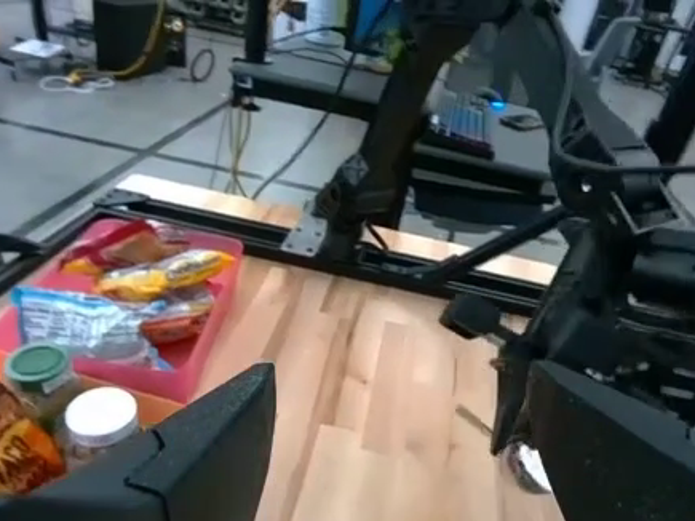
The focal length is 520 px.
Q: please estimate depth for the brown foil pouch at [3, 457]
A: 350 millimetres
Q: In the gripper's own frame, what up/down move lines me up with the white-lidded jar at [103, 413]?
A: down by 147 millimetres
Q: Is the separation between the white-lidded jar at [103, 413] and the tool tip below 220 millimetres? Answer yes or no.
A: no
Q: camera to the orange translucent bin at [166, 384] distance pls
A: 494 millimetres
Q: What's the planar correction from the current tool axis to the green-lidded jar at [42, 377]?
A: left by 243 millimetres, then down by 133 millimetres
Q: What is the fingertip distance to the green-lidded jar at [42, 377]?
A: 363 millimetres
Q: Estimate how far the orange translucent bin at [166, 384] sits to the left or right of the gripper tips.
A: left by 194 millimetres
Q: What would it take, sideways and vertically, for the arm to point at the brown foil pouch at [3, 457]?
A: left by 252 millimetres, then down by 170 millimetres
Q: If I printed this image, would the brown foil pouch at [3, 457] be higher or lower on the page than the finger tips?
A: lower
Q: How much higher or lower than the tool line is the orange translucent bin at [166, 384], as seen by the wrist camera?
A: down by 196 millimetres
